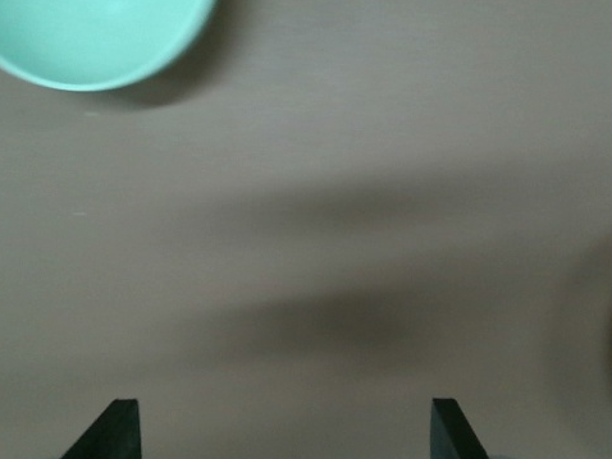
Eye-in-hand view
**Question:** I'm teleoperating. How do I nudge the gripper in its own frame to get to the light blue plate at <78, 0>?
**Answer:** 120 mm left, 174 mm up, 119 mm forward

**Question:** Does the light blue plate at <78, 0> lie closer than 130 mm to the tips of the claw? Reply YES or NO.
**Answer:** NO

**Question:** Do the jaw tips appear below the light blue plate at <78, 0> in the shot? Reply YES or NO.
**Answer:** YES

